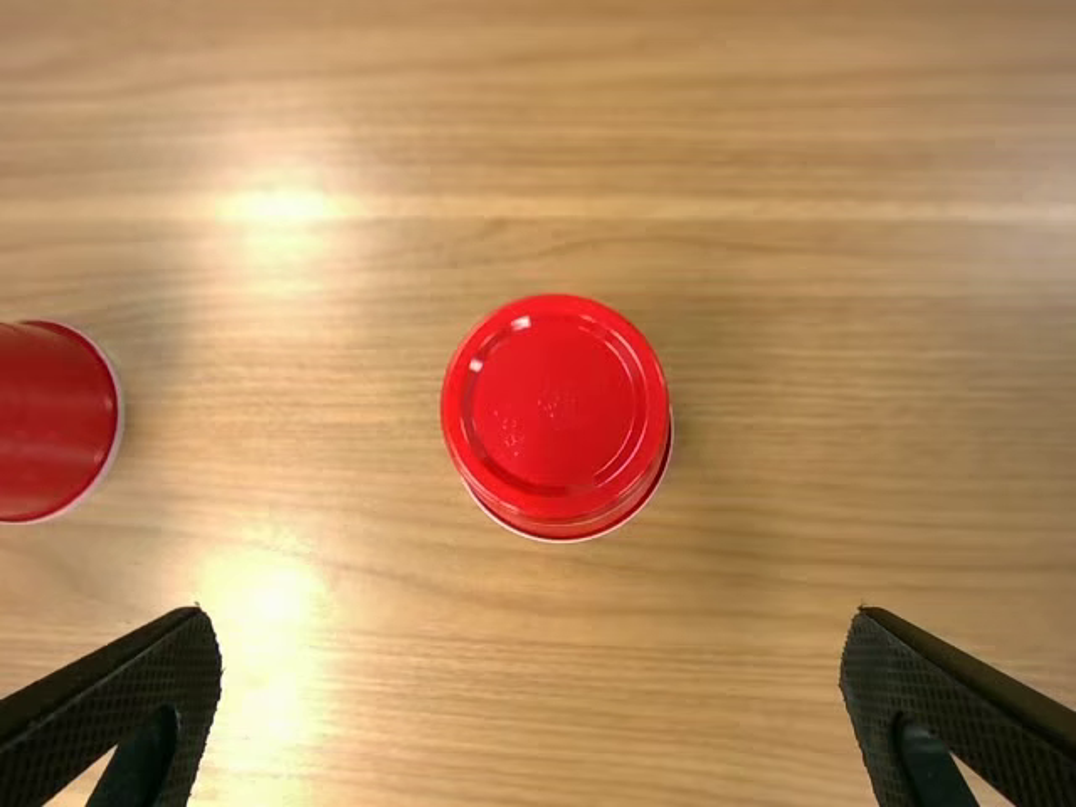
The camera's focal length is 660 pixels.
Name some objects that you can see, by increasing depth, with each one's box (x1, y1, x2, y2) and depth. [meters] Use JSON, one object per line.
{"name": "red plastic cup", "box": [440, 296, 672, 543], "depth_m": 0.177}
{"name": "red plastic cup", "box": [0, 321, 123, 523], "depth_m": 0.276}

